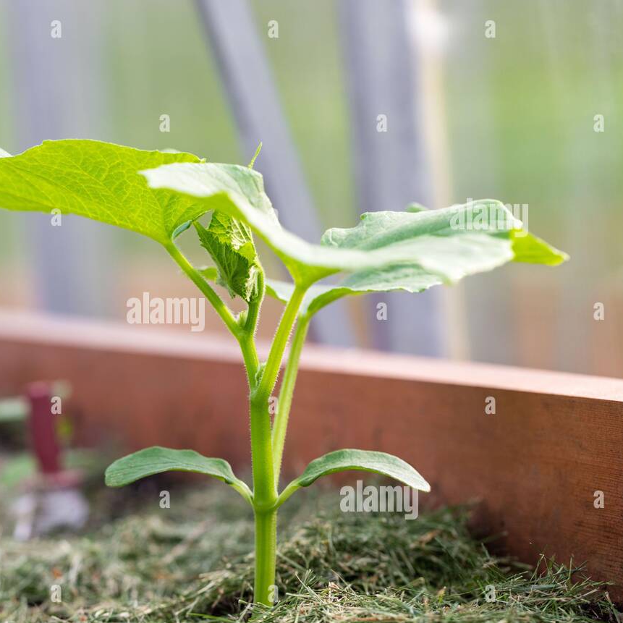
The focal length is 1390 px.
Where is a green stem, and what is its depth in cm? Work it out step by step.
Pixel: (263, 501)
Opposite edges: (260, 399), (268, 604)
Size in pixels = √((268 − 260)² + (604 − 399)²) = 205 px
Physical size ≈ 6.2 cm
Distance from the camera = focal length × physical size ÷ size in pixels = 1390 × 6.2 ÷ 205 = 42.0 cm
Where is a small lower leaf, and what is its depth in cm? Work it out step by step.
Pixel: (169, 462)
Opposite edges: (109, 466), (247, 487)
Size in pixels = √((247 − 109)² + (487 − 466)²) = 140 px
Physical size ≈ 4.2 cm
Distance from the camera = focal length × physical size ÷ size in pixels = 1390 × 4.2 ÷ 140 = 41.7 cm
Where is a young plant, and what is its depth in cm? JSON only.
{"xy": [237, 271], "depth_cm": 41.7}
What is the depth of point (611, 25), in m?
0.61
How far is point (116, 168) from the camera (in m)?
0.40
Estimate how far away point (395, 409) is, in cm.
52.9
